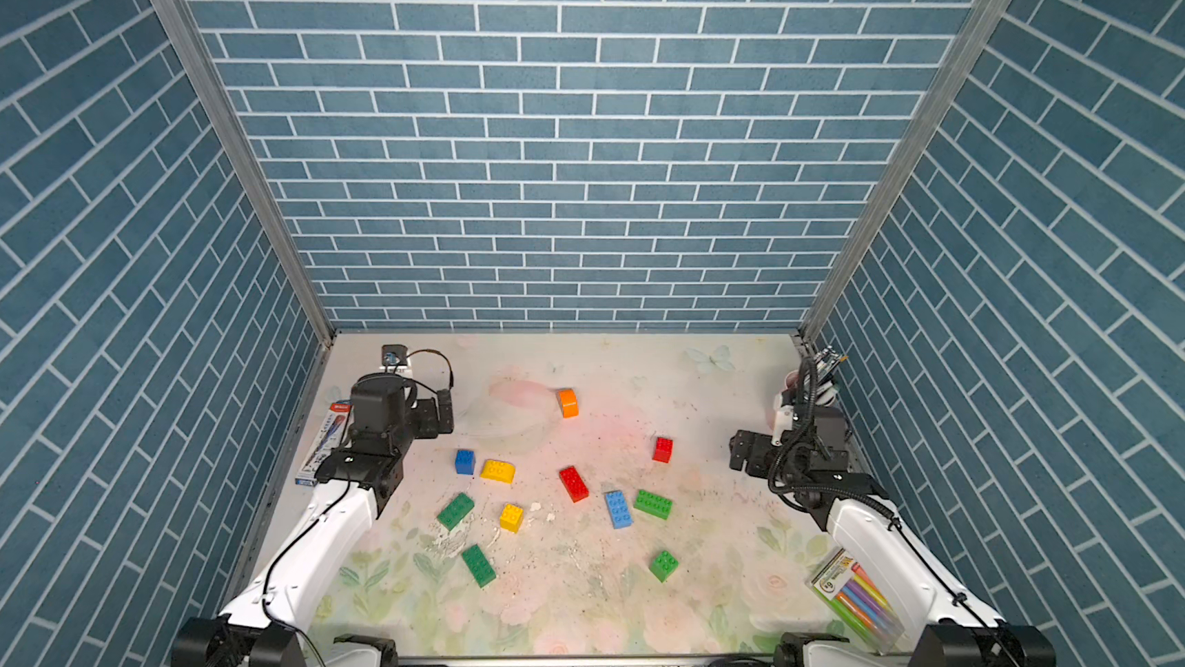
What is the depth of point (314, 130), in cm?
89.6
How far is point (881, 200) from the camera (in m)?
0.981
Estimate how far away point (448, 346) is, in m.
1.223
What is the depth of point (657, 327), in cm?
127.6
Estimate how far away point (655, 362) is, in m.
1.186
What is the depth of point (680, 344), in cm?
122.2
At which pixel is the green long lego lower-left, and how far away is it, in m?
(475, 558), 0.873 m
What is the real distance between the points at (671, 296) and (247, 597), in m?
1.004
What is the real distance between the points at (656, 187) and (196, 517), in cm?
98.4
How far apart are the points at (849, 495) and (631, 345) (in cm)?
69.0
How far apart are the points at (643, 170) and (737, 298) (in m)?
0.417
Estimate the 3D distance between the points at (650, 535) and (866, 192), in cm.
79.0
